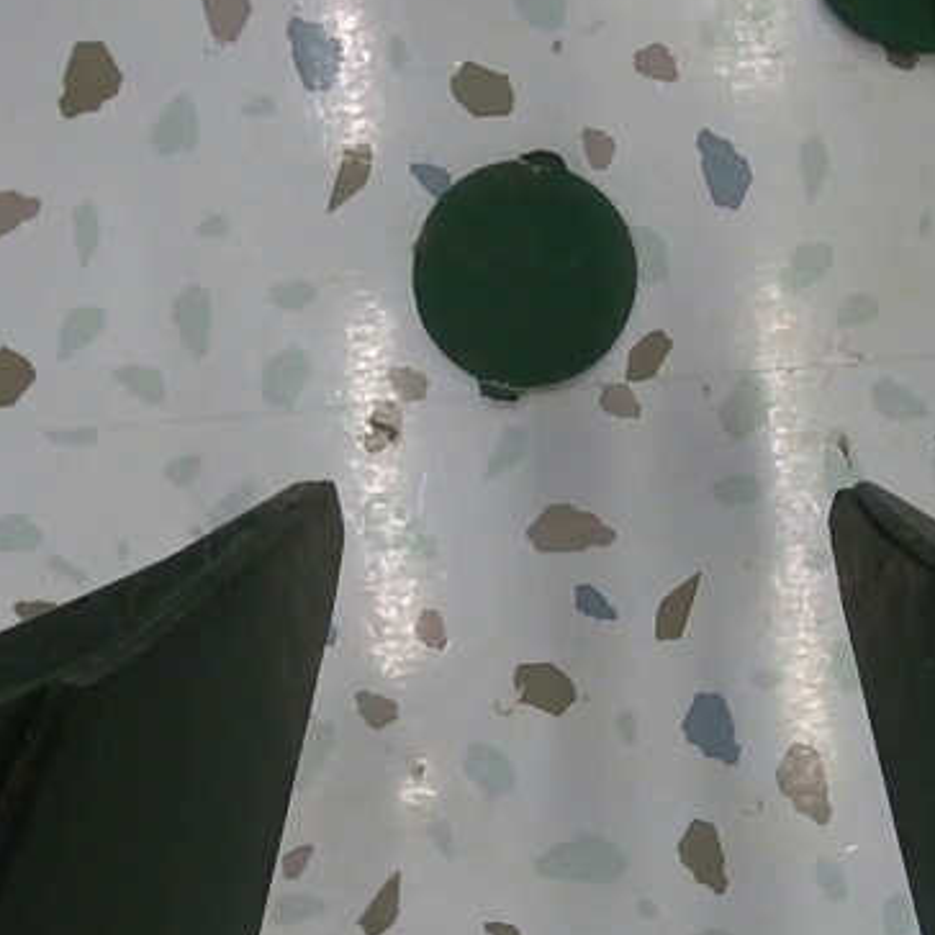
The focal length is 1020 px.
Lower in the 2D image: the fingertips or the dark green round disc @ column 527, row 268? The fingertips
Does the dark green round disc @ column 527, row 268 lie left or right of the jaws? Left
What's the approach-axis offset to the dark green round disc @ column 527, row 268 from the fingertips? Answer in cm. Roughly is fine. 9cm
